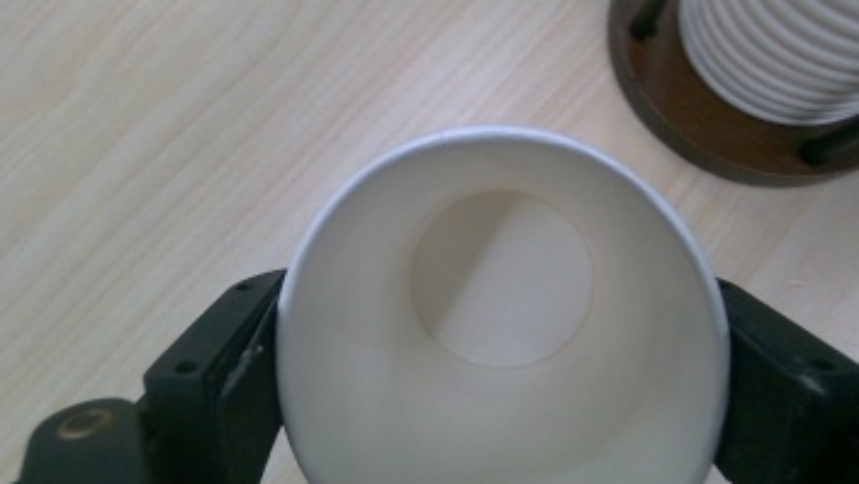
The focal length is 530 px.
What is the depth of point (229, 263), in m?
0.17
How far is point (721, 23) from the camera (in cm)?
14.5
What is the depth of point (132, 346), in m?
0.17
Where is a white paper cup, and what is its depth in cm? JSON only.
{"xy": [500, 351], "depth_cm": 12.6}
